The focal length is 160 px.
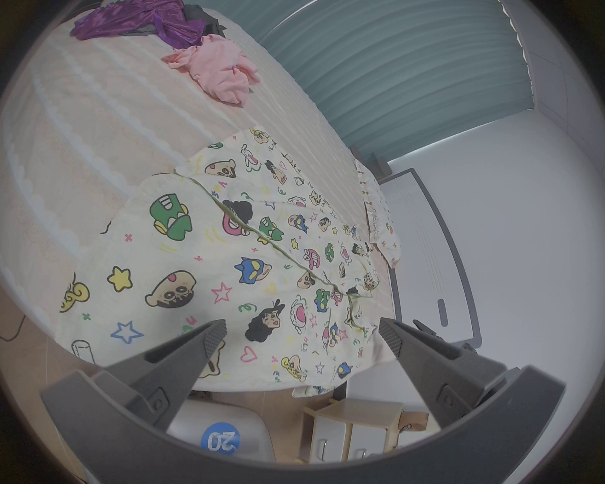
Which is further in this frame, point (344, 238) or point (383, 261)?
point (383, 261)

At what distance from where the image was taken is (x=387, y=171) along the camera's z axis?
1434mm

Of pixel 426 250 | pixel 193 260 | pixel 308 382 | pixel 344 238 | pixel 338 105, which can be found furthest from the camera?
pixel 338 105

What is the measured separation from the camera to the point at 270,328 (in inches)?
7.90

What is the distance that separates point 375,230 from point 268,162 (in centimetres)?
63.9

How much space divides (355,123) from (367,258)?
1.475 m

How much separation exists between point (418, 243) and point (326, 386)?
3.454 feet

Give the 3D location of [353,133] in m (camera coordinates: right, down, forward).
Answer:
(0.521, -1.083, 1.407)

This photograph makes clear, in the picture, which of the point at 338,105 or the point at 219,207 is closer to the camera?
the point at 219,207

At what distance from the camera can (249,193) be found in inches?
9.50

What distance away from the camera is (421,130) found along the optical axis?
3.913 feet

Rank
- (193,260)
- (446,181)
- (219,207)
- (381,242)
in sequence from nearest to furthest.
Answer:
(193,260) < (219,207) < (381,242) < (446,181)

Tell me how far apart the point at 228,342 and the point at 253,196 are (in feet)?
0.676

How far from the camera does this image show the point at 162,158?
14.7 cm

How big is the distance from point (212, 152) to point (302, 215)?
0.667ft

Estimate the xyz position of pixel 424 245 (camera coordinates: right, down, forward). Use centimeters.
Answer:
(81.1, 2.2, 91.9)

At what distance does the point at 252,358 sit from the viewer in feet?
0.546

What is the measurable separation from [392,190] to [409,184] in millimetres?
162

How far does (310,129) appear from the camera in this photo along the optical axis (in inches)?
24.43

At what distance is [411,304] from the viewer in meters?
0.804

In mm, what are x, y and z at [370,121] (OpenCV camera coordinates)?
(661, -1148, 1262)

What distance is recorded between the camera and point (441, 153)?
1124 mm

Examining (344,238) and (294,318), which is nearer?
(294,318)
